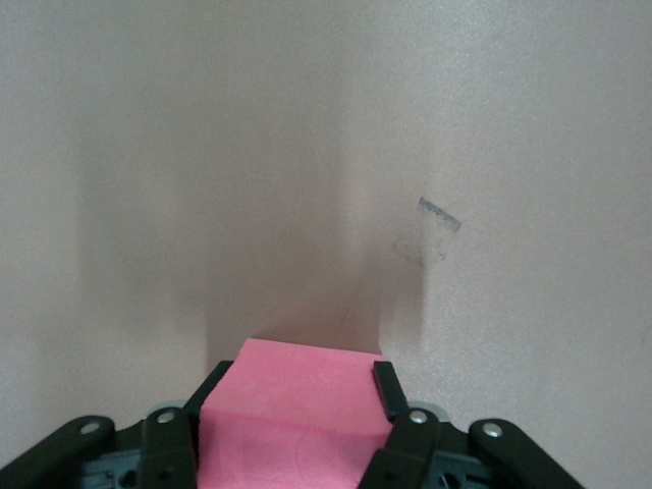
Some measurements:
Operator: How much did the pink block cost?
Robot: Can't tell from a photo.
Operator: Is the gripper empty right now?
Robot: No, it has a pink block between its fingers.
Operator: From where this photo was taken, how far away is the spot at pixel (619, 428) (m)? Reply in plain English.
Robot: Somewhere near 0.165 metres.
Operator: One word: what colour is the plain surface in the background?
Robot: Grey
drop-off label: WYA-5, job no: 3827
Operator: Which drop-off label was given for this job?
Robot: It's WYA-5.
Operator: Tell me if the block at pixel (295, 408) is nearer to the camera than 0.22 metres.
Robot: yep
